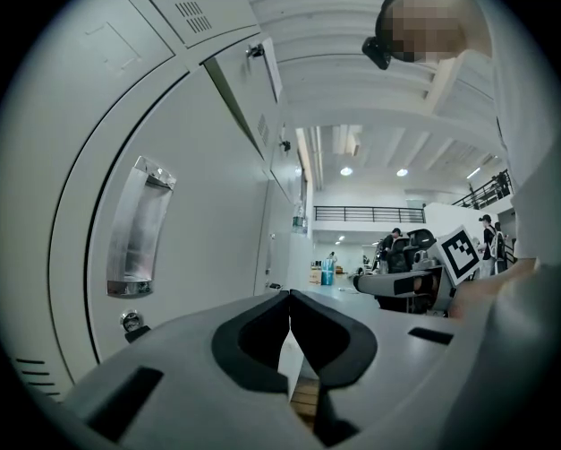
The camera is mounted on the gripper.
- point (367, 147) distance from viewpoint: 4.01 meters
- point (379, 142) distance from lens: 3.66 meters
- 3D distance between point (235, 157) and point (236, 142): 0.03 meters
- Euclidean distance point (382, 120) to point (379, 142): 3.87 meters
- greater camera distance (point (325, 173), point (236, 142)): point (325, 173)
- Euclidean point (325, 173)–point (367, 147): 2.19 meters
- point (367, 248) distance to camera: 4.95 meters
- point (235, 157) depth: 0.21 meters
